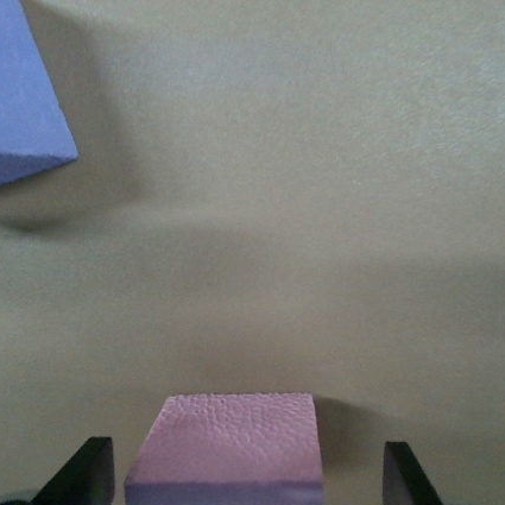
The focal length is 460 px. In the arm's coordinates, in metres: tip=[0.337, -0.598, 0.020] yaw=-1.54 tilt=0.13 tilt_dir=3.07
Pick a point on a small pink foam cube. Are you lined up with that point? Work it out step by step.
Small pink foam cube: at (227, 475)
Where the gripper would land: (249, 464)
Gap right in the picture ~ -0.004 m
Gap up in the picture ~ 0.016 m, after correcting for the viewing angle (in raw pixels, the point is below the landing spot)
Picture right, in the arm's axes = (cos(yaw), sin(yaw)) = (cos(-1.54), sin(-1.54)) = (0.031, -1.000)
Picture up, in the arm's axes = (-sin(yaw), cos(yaw)) = (1.000, 0.031)
Move = gap right * picture right + gap up * picture up = -0.004 * (0.031, -1.000) + 0.016 * (1.000, 0.031) = (0.016, 0.004) m
Target = tip + move = (0.337, -0.598) + (0.016, 0.004) = (0.353, -0.594) m
Distance to move = sqrt(0.016**2 + 0.004**2) = 0.016 m
Lined up (within 0.02 m)? 0.016 < 0.02, so yes
